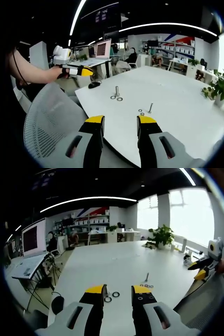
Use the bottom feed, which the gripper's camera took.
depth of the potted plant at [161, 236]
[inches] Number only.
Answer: 32.2
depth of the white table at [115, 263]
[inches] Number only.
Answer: 24.1
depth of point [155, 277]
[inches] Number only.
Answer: 16.3
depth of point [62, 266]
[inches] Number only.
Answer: 74.2
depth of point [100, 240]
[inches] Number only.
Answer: 168.1
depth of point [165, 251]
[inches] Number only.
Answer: 34.5
